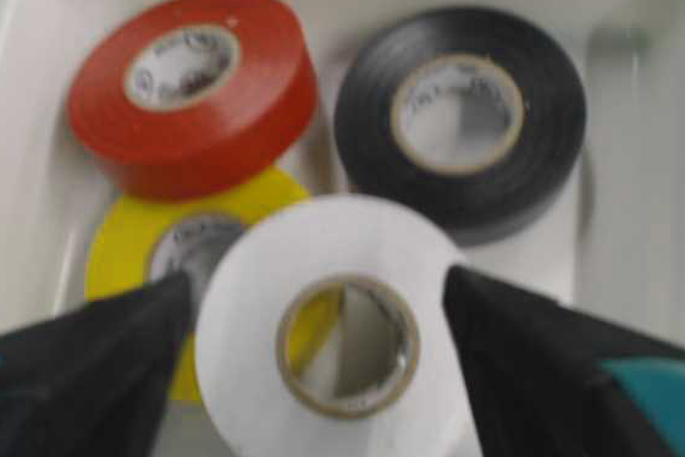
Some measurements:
Input: Teleop here, how wide is the orange-red roll at (175, 149) so I can set the jaws, in centimeters?
Output: 6.8 cm
Input: So how far away from us is the black roll at (482, 204) in this picture, in centimeters?
Output: 21.0 cm
Input: What's the range from the camera to the white roll at (365, 455), in centimeters?
Output: 18.9 cm
Input: Depth to the yellow roll at (134, 226), please. (in centimeters)
Output: 22.8 cm
